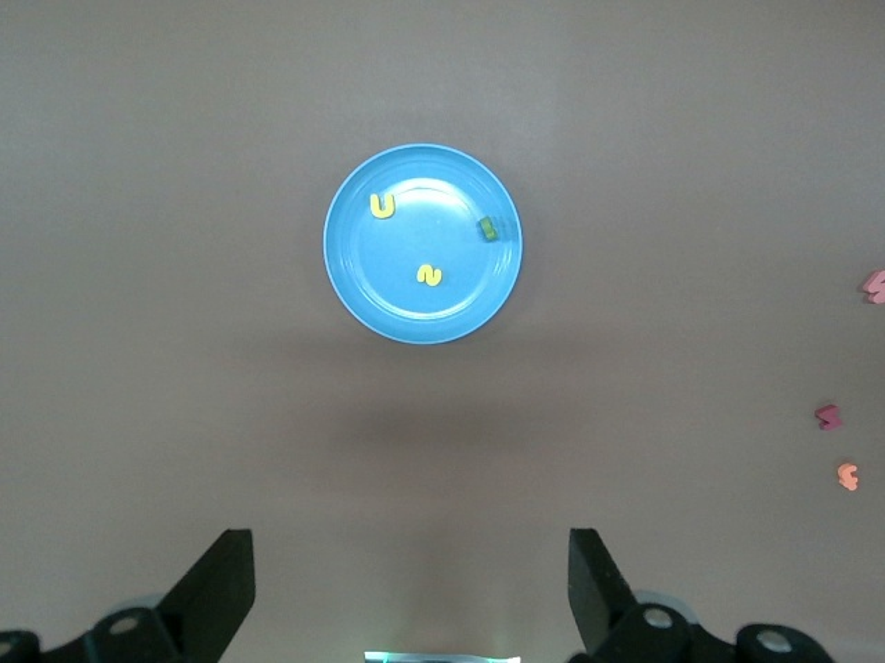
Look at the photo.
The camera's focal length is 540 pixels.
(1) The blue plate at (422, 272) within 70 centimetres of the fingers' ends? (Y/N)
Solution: Y
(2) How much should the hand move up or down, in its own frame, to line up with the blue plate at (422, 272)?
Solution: 9.4 centimetres up
